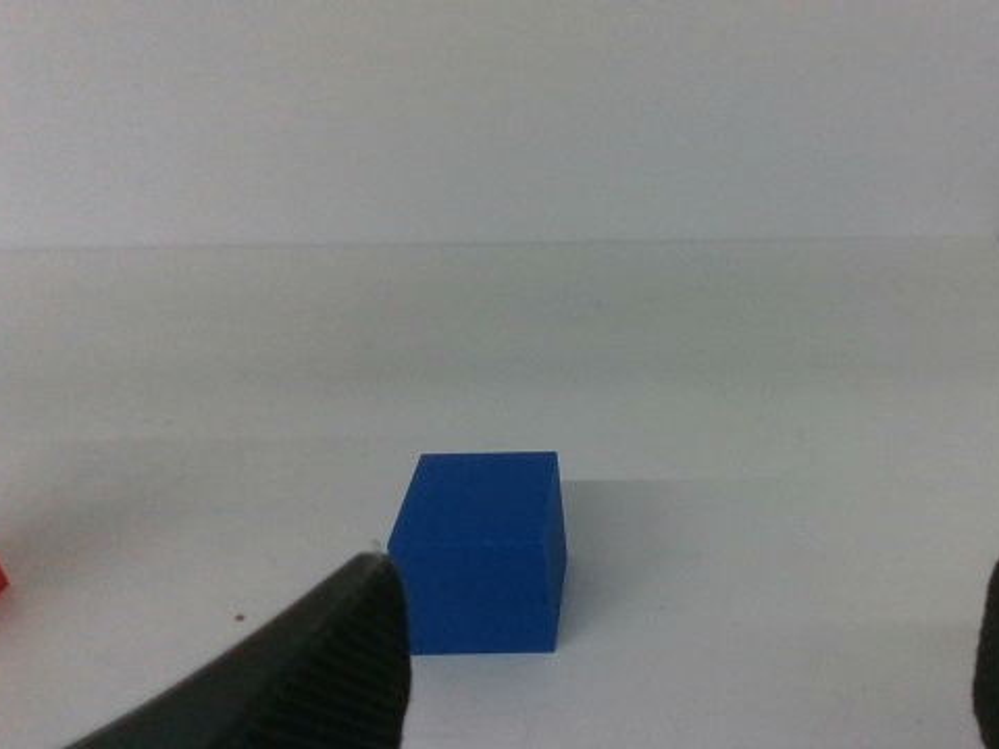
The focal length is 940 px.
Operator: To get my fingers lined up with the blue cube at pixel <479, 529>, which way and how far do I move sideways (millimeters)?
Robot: 57 millimeters left, approximately.
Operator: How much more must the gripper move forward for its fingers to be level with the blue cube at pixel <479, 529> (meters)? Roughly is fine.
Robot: Looks like 0.16 meters.
